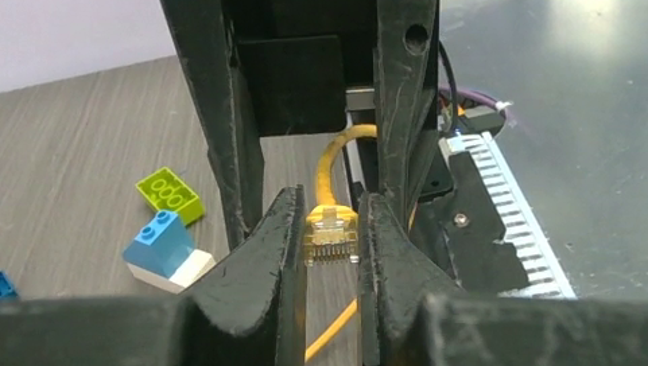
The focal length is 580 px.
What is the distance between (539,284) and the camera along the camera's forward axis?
38.8 centimetres

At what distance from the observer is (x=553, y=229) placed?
1.376 feet

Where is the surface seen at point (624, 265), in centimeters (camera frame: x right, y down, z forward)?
(20.0, 5.5, 38.5)

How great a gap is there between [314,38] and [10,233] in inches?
17.63

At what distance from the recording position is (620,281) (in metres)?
0.378

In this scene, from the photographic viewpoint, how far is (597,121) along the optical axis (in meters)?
0.497

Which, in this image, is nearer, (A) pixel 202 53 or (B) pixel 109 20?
(A) pixel 202 53

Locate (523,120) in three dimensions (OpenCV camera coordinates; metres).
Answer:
(0.180, -0.057, 0.516)

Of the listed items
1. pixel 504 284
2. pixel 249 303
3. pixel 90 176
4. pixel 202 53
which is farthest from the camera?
pixel 90 176

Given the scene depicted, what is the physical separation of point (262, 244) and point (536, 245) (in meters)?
0.349

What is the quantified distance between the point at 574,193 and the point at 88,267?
39.4 centimetres

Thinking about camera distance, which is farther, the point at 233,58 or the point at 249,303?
the point at 233,58

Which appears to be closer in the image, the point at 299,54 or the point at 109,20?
the point at 299,54

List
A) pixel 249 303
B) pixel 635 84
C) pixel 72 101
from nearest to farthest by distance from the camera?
1. pixel 249 303
2. pixel 635 84
3. pixel 72 101

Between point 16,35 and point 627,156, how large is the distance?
0.731 m

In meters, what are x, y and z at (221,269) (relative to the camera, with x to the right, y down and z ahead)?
(-0.016, 0.014, 0.094)

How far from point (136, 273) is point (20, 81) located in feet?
1.581

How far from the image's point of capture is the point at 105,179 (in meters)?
0.580

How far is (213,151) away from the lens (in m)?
0.195

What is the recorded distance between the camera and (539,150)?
484 millimetres

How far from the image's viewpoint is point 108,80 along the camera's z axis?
2.431 ft

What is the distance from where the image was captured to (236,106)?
19.5 cm

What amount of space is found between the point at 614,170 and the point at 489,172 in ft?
0.314
